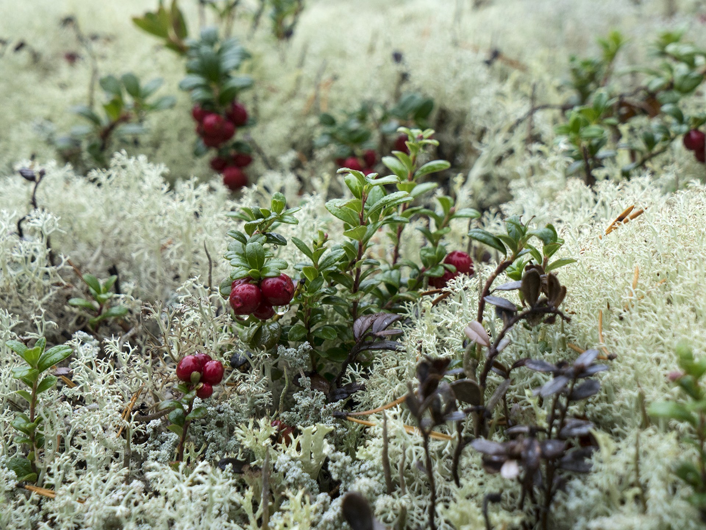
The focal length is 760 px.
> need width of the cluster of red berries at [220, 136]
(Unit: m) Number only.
0.019
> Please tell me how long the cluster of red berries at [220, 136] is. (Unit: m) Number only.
0.032
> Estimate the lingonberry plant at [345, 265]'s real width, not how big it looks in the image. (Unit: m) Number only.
0.069
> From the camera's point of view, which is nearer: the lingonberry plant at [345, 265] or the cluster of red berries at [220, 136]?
lingonberry plant
